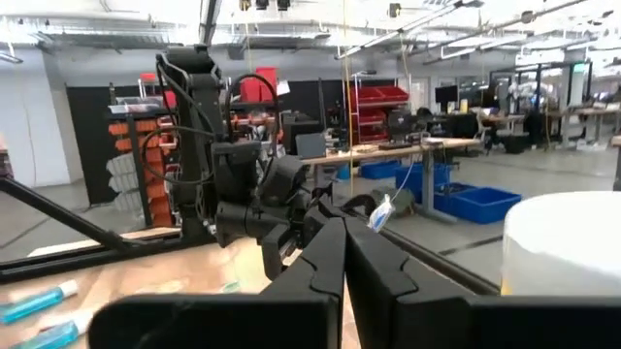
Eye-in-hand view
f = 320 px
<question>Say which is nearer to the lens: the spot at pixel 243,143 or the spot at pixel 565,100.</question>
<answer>The spot at pixel 243,143</answer>
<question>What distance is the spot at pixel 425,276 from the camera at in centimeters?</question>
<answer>Approximately 6 centimeters</answer>
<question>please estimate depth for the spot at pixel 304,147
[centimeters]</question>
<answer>Approximately 238 centimeters</answer>
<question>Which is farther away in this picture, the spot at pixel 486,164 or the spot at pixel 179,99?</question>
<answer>The spot at pixel 486,164</answer>
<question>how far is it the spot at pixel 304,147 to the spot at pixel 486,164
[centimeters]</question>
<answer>Approximately 378 centimeters</answer>
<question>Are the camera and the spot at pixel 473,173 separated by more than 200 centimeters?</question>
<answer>Yes</answer>
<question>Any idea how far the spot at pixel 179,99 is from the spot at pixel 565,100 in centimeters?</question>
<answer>Approximately 631 centimeters</answer>
